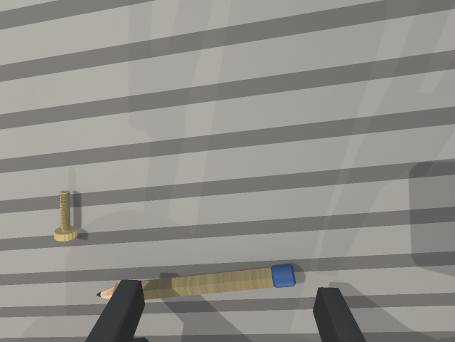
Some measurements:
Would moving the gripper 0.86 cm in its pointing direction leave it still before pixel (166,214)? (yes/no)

yes

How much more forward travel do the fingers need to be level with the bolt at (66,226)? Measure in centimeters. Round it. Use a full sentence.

Along the tool axis, the bolt at (66,226) sits beyond the tool tip by 2 cm.

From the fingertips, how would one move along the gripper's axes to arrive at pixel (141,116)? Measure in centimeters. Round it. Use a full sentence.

The end effector reaches pixel (141,116) with its fingertips after moving 4 cm to the left, 7 cm up and 3 cm forward.

